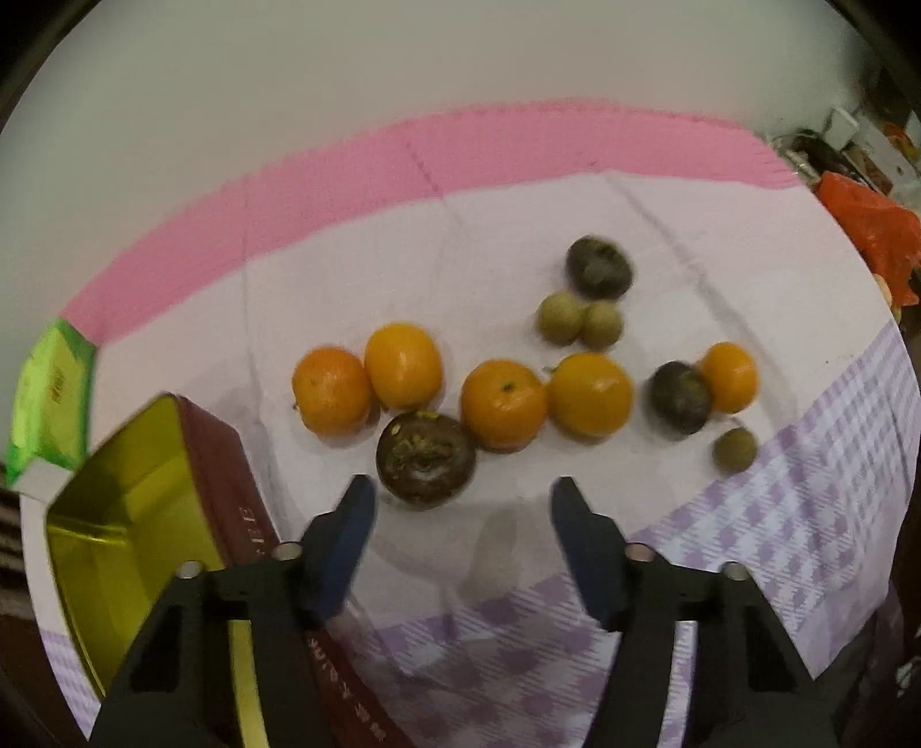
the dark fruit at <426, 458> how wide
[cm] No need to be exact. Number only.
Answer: 4
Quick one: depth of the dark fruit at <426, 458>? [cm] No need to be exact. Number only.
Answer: 14
